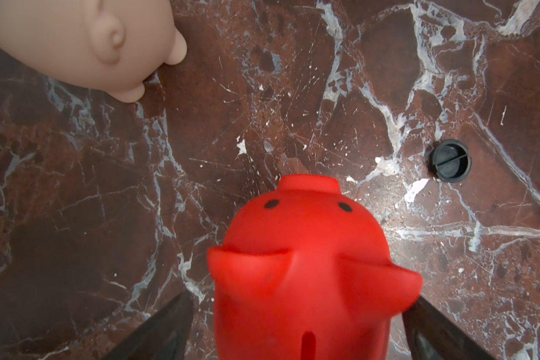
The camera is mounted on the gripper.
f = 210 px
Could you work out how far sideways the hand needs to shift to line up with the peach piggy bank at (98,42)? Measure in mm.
It comes to 105 millimetres to the left.
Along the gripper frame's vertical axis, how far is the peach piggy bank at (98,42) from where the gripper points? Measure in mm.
It's 100 millimetres up.
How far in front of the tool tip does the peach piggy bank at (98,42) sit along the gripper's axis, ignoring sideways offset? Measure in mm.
69 millimetres along the approach axis.
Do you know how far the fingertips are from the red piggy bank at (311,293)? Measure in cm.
approx 2.1 centimetres
